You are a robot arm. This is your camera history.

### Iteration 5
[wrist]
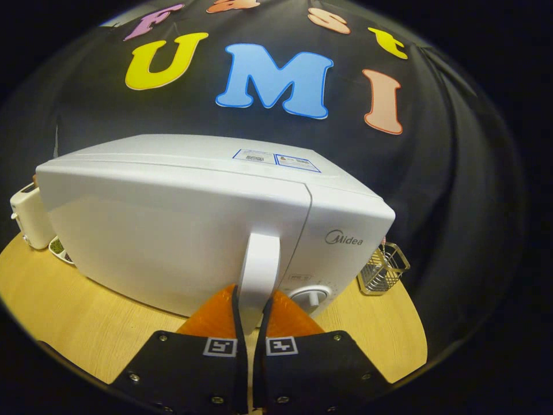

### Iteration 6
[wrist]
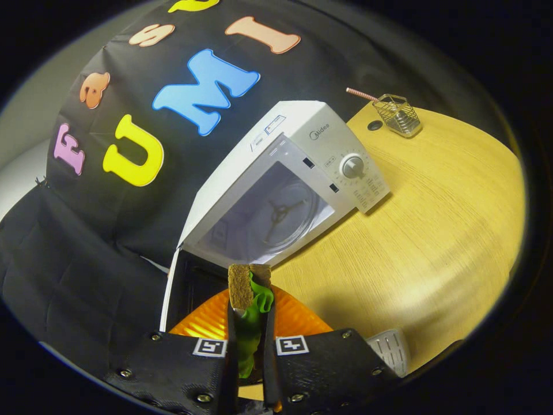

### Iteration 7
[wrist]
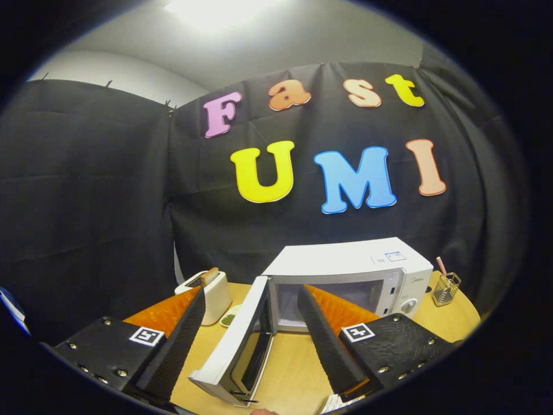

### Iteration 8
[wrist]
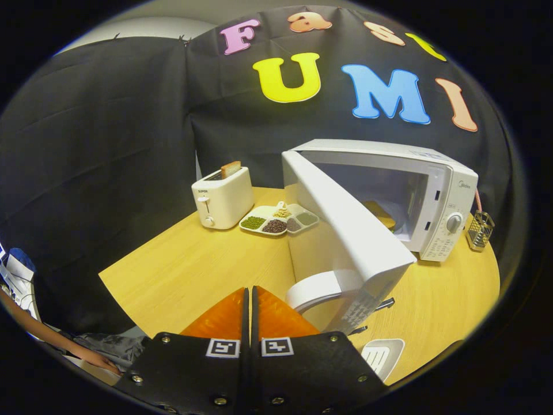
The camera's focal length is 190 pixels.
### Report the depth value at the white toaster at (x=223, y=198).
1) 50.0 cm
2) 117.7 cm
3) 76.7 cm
1)

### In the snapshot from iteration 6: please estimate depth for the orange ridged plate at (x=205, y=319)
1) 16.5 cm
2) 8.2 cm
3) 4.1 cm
2)

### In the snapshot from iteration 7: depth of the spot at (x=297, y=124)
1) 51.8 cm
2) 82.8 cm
2)

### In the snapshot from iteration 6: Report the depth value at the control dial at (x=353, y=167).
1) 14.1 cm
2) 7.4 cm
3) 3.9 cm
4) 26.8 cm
4)

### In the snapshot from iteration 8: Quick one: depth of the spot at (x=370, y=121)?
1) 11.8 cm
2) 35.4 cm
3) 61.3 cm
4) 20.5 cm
3)

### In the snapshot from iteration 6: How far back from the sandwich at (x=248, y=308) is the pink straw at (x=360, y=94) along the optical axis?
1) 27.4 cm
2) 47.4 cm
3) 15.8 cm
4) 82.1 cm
1)

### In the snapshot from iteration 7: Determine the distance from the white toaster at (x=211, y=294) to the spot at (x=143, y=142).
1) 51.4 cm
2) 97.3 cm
2)

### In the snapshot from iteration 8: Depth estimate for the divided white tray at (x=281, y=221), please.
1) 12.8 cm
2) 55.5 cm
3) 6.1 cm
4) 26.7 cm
2)

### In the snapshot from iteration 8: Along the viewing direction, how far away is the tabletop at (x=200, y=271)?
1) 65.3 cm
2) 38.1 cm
2)

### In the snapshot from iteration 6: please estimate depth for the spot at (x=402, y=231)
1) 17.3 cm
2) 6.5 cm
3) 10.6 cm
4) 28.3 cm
4)

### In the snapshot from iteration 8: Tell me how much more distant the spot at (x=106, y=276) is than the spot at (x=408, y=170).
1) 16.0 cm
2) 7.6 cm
2)

